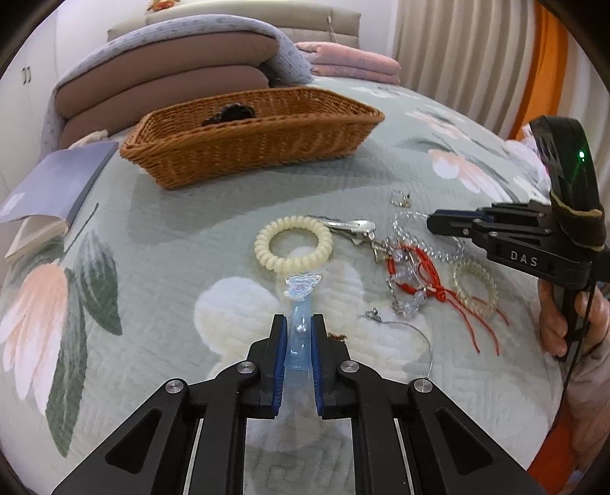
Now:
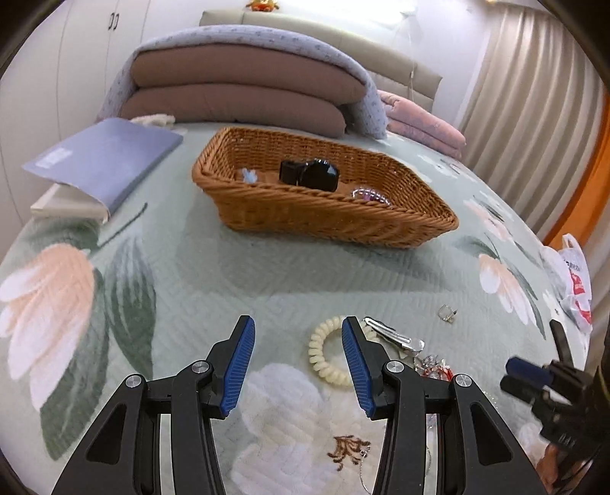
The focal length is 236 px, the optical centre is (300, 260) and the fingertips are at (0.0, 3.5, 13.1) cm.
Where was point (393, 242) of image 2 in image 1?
[325, 153]
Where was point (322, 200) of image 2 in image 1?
[236, 127]
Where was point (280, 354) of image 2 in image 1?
[227, 269]
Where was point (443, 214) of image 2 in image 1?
[367, 113]
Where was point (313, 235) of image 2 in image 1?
[243, 168]
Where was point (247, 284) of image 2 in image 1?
[189, 226]
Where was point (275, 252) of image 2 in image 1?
[210, 193]
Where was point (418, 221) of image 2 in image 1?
[336, 119]
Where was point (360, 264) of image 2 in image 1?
[294, 178]
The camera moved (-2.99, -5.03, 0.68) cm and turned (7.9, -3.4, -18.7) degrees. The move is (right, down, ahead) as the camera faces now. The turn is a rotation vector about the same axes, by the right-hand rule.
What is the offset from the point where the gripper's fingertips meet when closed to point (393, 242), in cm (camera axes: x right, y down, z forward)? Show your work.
In image 1: (325, 153)
Lens distortion: too large to triangulate
Estimated depth ≈ 25.2 cm
Right of the camera ≈ 10.5 cm
Down from the camera ≈ -2.0 cm
From the fingertips = (right, down, depth) − fingertips = (10.5, -2.0, 25.2) − (0.0, 3.5, 13.1) = (10.5, -5.5, 12.1) cm
Between the fingers? no
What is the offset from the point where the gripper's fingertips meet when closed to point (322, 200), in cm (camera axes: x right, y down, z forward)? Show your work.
In image 1: (236, 127)
Lens distortion: too large to triangulate
Estimated depth ≈ 17.6 cm
Right of the camera = (x − centre x) × depth ÷ focal length = (322 − 300) × 17.6 ÷ 236 = 1.6 cm
Down from the camera = (y − centre y) × depth ÷ focal length = (200 − 260) × 17.6 ÷ 236 = -4.5 cm
From the fingertips = (right, down, depth) − fingertips = (1.6, -4.5, 17.6) − (0.0, 3.5, 13.1) = (1.6, -8.0, 4.5) cm
Between the fingers? no
